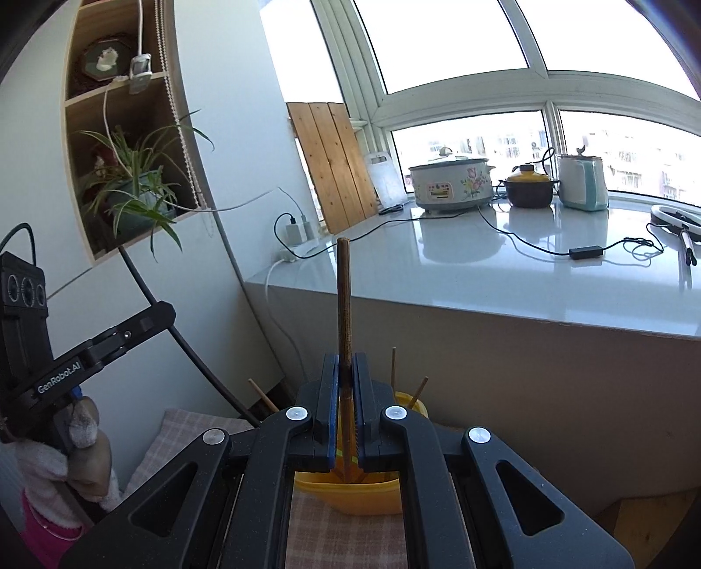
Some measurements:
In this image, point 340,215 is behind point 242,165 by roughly 246mm.
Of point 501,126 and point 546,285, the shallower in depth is point 546,285.
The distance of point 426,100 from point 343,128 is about 332mm.
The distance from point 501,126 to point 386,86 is 472mm.
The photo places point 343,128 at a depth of 806mm.
